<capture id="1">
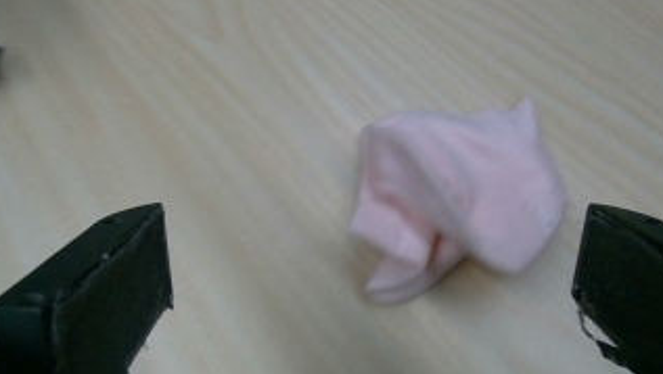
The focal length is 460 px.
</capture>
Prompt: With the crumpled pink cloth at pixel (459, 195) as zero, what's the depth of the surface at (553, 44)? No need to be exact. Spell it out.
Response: sixty-one millimetres

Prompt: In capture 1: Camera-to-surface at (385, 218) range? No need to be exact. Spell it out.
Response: one hundred eighty millimetres

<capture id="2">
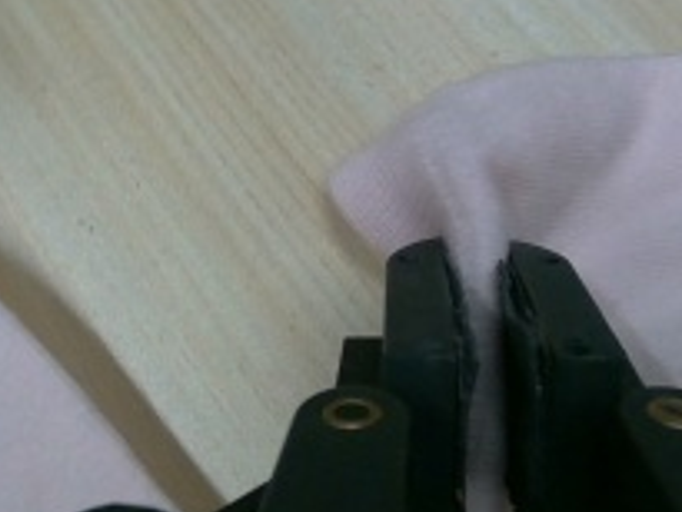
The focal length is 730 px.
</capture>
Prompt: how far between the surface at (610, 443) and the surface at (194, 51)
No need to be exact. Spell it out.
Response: ninety-eight millimetres

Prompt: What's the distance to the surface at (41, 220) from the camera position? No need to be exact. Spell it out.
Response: one hundred twenty-seven millimetres

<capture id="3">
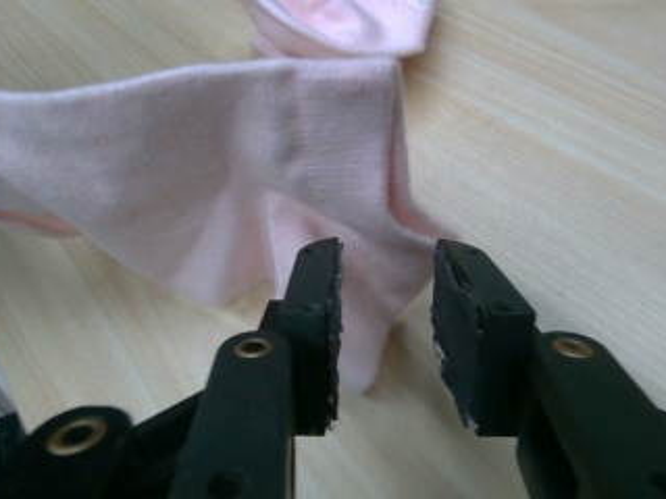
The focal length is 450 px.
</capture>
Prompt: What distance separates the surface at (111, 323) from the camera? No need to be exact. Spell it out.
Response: one hundred sixty-eight millimetres

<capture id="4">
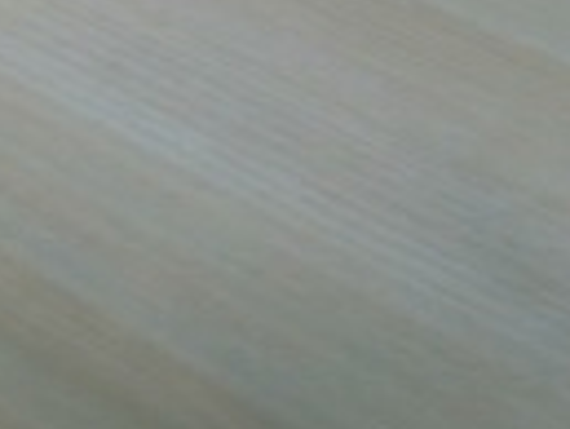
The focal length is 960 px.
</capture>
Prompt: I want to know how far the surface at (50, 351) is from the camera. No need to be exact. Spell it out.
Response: one hundred fifty-seven millimetres

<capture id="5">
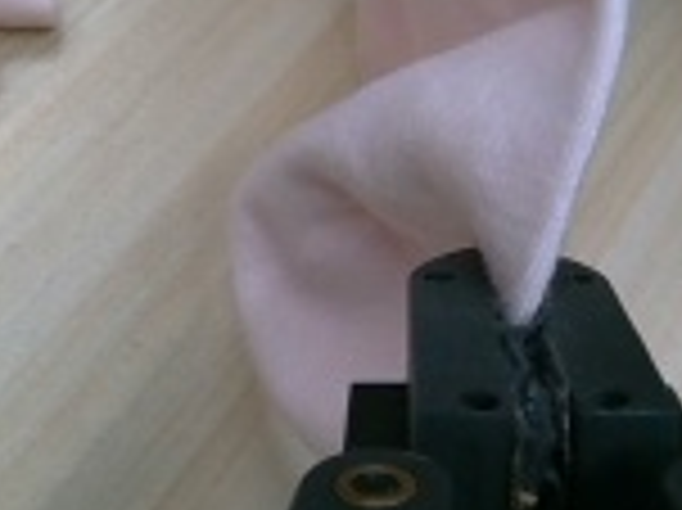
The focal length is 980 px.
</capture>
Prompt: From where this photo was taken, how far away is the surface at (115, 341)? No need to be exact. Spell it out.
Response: one hundred fifty-two millimetres

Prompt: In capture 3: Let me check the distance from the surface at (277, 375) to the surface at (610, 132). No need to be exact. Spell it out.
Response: one hundred thirty-nine millimetres

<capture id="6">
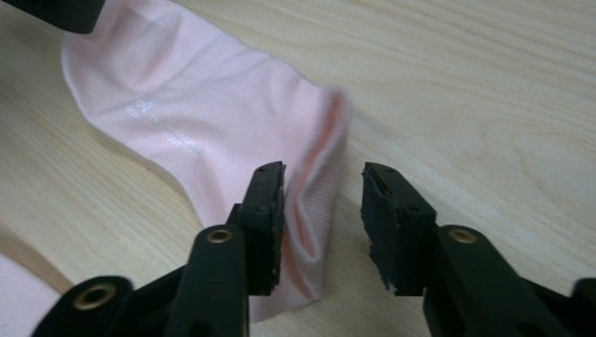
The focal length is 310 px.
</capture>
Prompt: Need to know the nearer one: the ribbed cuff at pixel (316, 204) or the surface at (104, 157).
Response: the ribbed cuff at pixel (316, 204)

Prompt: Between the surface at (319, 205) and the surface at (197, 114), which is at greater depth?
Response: the surface at (197, 114)

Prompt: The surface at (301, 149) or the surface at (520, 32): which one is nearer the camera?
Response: the surface at (301, 149)

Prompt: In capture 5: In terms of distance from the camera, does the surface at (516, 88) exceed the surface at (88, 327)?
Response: no

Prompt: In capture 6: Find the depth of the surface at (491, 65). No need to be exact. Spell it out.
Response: one hundred thirty-five millimetres

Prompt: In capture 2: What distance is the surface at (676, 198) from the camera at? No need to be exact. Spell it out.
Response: ninety-four millimetres

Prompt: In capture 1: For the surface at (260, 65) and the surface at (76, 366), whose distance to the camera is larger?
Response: the surface at (260, 65)

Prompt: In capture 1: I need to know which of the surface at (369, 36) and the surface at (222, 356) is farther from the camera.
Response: the surface at (369, 36)

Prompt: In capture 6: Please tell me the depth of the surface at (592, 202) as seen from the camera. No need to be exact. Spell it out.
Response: one hundred eleven millimetres

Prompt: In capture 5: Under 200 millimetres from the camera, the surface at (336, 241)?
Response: yes

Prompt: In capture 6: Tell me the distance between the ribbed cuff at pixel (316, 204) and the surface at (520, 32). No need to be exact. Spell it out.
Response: one hundred twenty-six millimetres

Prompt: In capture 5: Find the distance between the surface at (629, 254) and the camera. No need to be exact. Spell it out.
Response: one hundred eighty-seven millimetres

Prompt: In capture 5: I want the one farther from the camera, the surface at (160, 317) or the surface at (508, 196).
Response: the surface at (160, 317)

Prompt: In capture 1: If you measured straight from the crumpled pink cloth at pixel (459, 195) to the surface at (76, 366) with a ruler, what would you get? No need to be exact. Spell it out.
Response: one hundred thirty-three millimetres

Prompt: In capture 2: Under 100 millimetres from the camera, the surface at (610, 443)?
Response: yes

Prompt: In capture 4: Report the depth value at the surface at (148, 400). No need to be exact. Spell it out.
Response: one hundred fifty-four millimetres

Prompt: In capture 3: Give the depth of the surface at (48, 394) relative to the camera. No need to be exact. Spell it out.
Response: one hundred sixty-three millimetres

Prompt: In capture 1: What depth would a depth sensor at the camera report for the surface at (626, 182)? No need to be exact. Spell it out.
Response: one hundred ninety-three millimetres

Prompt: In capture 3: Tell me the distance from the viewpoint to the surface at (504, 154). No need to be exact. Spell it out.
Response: one hundred fifty-one millimetres

